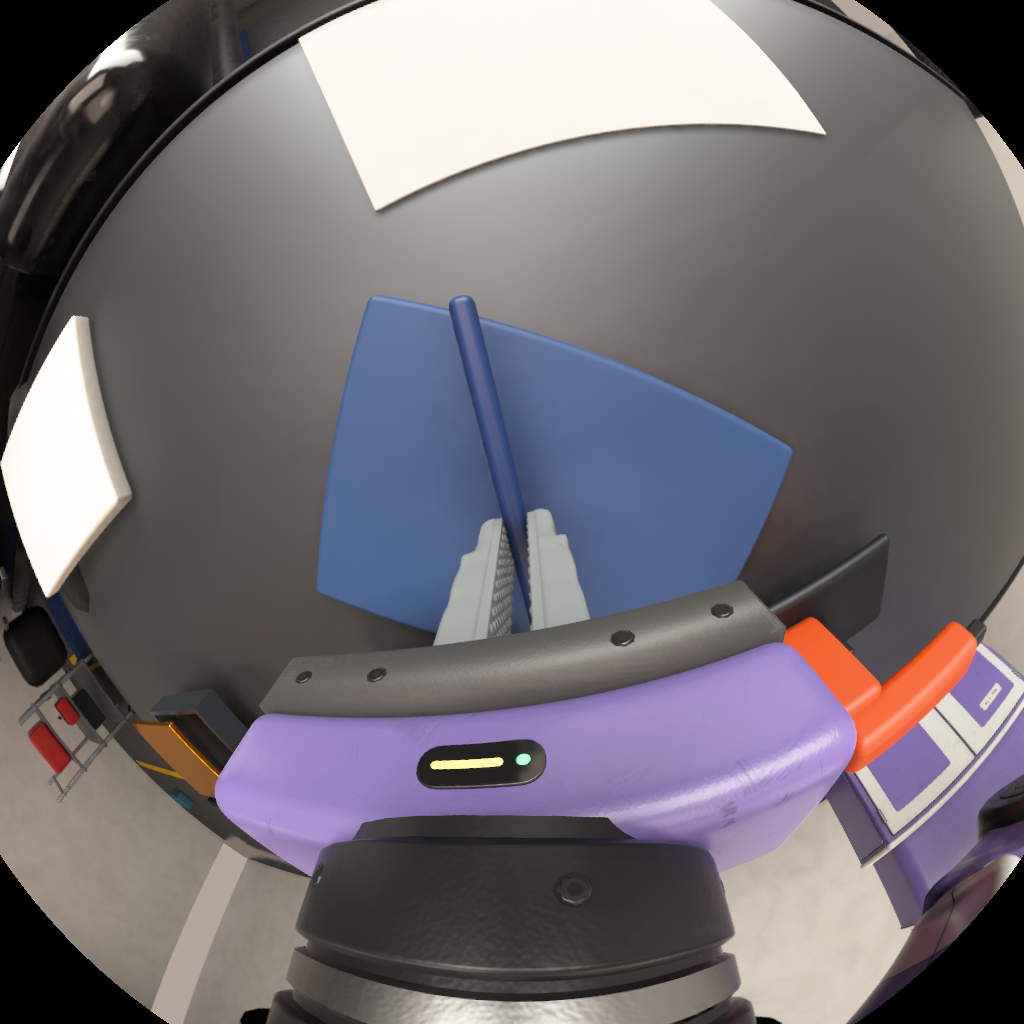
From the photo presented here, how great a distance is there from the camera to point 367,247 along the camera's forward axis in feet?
0.56

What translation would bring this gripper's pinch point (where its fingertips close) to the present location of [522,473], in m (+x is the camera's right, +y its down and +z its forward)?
(0.002, -0.033, 0.017)

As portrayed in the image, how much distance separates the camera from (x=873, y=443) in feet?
0.64

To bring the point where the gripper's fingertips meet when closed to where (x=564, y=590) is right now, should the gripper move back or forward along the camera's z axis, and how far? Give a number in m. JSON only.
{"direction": "back", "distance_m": 0.080}

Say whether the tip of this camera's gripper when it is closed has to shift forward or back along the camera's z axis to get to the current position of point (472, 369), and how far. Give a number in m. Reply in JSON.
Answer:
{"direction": "back", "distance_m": 0.035}

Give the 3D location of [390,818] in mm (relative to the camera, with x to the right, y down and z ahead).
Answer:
(-15, 39, 34)

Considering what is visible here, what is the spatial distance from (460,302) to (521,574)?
5.11 inches

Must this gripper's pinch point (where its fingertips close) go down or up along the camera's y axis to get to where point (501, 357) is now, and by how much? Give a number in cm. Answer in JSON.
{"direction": "up", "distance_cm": 9.3}

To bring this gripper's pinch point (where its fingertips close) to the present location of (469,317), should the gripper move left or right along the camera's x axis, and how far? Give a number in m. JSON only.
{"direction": "left", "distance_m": 0.022}

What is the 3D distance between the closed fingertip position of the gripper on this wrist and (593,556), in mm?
56

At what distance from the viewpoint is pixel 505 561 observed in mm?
153

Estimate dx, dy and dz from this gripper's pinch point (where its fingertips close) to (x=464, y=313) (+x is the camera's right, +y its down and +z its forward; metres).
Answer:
(-0.024, -0.097, -0.043)

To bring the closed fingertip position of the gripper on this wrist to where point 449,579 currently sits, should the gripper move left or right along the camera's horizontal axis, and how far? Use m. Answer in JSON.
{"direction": "left", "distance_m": 0.043}

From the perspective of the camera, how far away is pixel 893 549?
0.23 m

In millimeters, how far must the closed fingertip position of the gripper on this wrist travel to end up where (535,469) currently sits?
40

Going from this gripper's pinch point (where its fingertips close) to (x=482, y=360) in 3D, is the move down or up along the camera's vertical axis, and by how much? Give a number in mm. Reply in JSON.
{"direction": "up", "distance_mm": 77}

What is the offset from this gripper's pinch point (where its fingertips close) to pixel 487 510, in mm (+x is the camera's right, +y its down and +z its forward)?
(-18, -13, 24)

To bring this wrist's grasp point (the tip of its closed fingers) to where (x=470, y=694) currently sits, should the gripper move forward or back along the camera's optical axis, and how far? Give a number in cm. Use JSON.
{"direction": "back", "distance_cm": 12.5}
